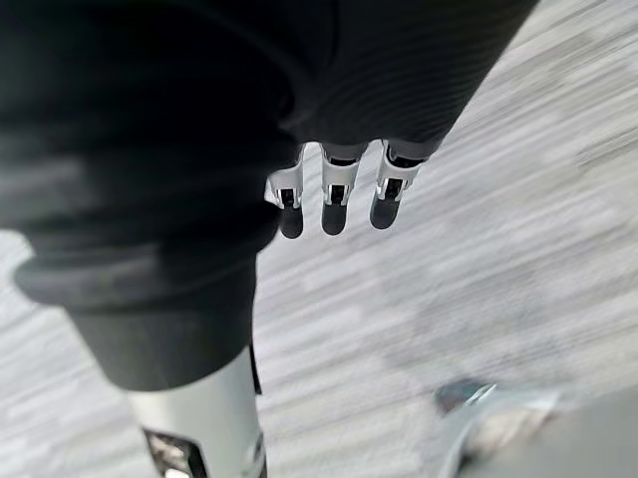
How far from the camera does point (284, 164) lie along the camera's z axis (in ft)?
0.22

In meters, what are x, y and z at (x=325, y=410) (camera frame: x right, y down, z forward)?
(0.025, 0.302, 0.576)

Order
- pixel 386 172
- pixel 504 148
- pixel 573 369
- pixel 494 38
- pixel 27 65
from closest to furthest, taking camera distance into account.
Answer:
pixel 27 65 → pixel 494 38 → pixel 386 172 → pixel 573 369 → pixel 504 148

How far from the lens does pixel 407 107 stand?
7.9 cm

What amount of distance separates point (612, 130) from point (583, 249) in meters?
0.22

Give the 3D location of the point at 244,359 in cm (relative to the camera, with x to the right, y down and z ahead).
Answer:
(-1.6, 2.5, 7.1)

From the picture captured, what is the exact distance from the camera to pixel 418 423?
1.691 ft

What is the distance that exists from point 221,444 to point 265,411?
0.62 meters

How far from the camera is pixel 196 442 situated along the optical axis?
64 mm

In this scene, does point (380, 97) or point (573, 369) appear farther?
point (573, 369)

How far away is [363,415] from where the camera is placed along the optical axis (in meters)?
0.55

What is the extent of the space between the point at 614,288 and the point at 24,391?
1489mm

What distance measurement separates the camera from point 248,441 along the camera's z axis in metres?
0.07

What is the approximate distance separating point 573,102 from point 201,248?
0.76 m

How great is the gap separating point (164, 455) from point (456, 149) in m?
0.68

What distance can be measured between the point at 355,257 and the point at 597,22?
0.66 metres

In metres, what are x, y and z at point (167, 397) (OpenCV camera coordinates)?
(-0.029, 0.029, 0.061)

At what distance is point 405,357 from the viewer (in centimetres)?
55.0

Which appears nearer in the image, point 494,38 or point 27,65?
point 27,65

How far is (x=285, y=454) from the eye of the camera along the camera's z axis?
1.913 feet

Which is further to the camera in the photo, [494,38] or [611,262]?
[611,262]

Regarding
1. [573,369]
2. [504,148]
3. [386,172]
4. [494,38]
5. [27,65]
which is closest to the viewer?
[27,65]

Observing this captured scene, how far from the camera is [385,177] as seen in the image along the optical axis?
0.16m
